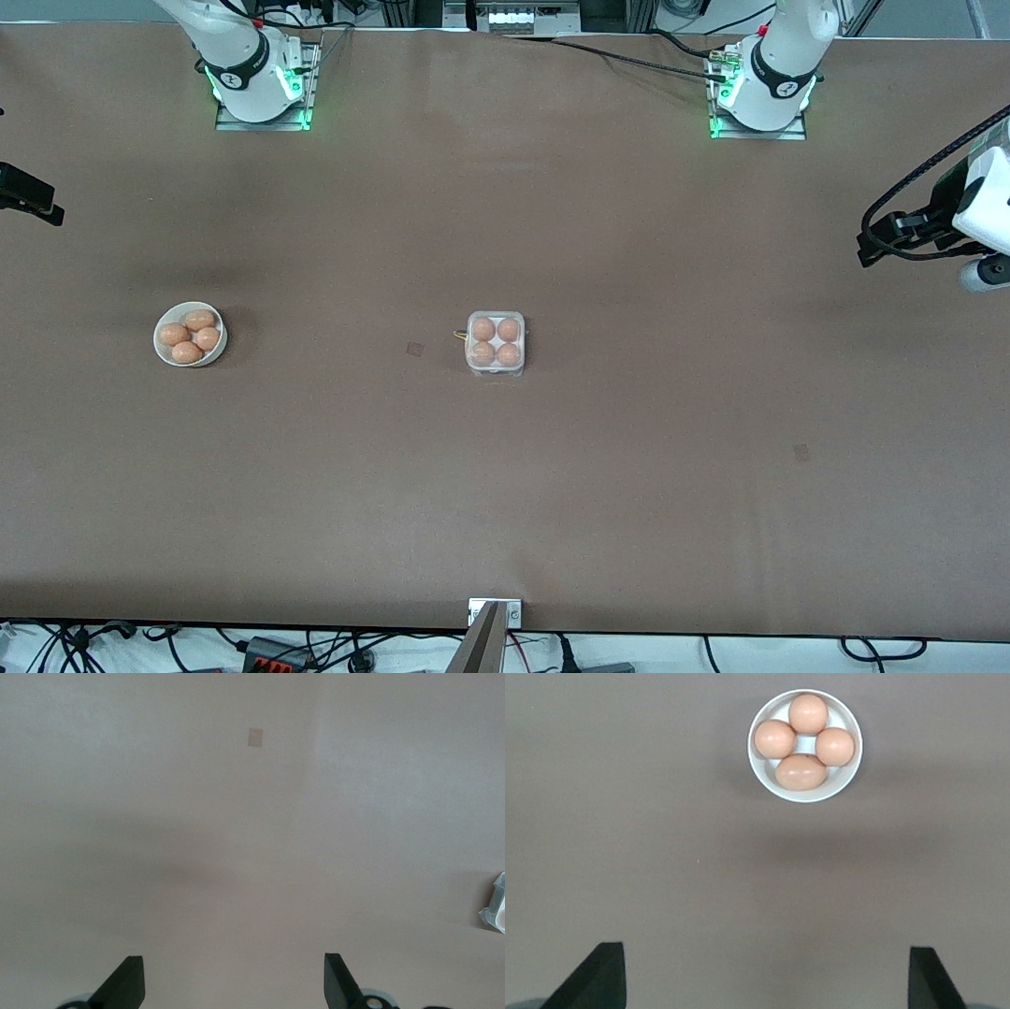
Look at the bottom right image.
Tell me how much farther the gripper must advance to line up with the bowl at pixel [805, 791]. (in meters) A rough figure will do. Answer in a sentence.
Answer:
The gripper's remaining advance to be level with the bowl at pixel [805, 791] is 0.36 m.
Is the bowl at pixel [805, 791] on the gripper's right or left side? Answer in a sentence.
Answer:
The bowl at pixel [805, 791] is positioned to the gripper's right.
